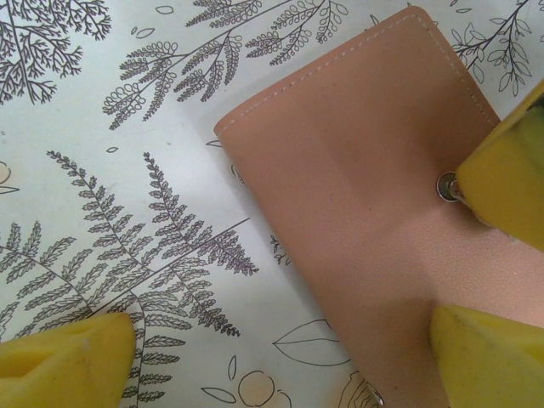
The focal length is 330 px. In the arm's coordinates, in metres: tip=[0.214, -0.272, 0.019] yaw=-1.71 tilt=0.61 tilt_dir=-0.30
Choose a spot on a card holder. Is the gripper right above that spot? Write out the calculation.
Card holder: pixel (341, 150)
Where the gripper would land: (278, 321)
Gap right in the image ≈ 0.017 m
Gap up in the image ≈ 0.050 m
Image right, in the arm's axes = (cos(yaw), sin(yaw)) = (cos(-1.71), sin(-1.71)) = (-0.139, -0.990)
Image up, in the arm's axes = (-sin(yaw), cos(yaw)) = (0.990, -0.139)
Move = gap right · image right + gap up · image up = 0.017 · (-0.139, -0.990) + 0.050 · (0.990, -0.139) = (0.047, -0.024) m
Target = tip + move = (0.214, -0.272) + (0.047, -0.024) = (0.261, -0.296) m
Length of the move = √(0.047² + (-0.024)²) = 0.053 m
Lined up (within 0.02 m)? 0.053 ≥ 0.02, so no
